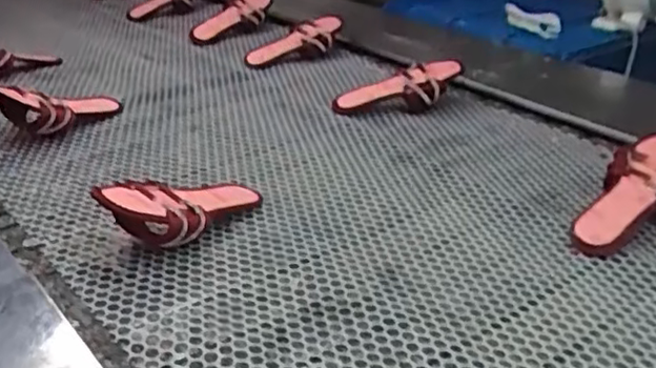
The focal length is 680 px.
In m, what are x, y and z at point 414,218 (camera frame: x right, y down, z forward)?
(0.112, 0.044, 0.895)

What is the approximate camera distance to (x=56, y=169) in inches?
38.84

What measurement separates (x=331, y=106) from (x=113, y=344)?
692 millimetres

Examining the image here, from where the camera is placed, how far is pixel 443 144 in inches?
43.89

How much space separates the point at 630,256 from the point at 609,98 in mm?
677

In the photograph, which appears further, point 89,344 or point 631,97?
point 631,97

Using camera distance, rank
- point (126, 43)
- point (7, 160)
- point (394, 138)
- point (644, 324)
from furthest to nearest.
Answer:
point (126, 43)
point (394, 138)
point (7, 160)
point (644, 324)

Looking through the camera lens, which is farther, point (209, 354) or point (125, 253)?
point (125, 253)

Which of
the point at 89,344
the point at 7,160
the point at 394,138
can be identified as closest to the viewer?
the point at 89,344

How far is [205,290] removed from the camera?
73.0cm

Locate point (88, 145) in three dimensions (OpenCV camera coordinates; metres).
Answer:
(-0.380, -0.061, 1.066)

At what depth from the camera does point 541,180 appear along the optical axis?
3.308ft

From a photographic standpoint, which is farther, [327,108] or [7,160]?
[327,108]

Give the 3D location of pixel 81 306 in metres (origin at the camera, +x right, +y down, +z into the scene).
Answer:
(-0.251, 0.125, 0.685)

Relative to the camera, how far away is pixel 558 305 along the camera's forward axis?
736 mm

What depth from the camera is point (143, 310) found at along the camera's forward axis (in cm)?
68.2

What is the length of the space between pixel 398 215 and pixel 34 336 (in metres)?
0.47

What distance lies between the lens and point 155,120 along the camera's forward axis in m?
1.18

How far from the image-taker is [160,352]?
2.060ft

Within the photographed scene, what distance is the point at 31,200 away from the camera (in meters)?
0.89

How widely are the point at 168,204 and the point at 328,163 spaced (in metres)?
0.34

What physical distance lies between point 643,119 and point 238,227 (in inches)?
38.86

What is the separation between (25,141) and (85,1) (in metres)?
1.19
